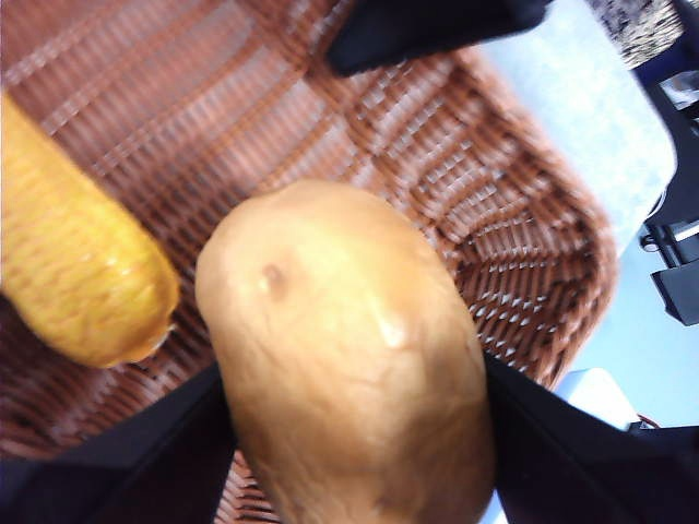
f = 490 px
**In terms of depth, which comes first from the camera: the spot at (419,265) or the spot at (22,385)?**
the spot at (419,265)

**How far does the potato located at (350,361) lie from the point of view of this shot (mm)? A rough figure will do.**
99 millimeters

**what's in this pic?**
A close-up of a brown potato-like item at the gripper, over a brown woven basket with a bumpy yellow item in it.

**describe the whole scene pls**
A smooth brown potato-shaped object fills the center foreground, with dark gripper parts on both sides of it. Behind it is a reddish-brown woven basket, with a bumpy yellow object at the left. Past the basket on the right there's a pale surface and some blurry dark and white items.

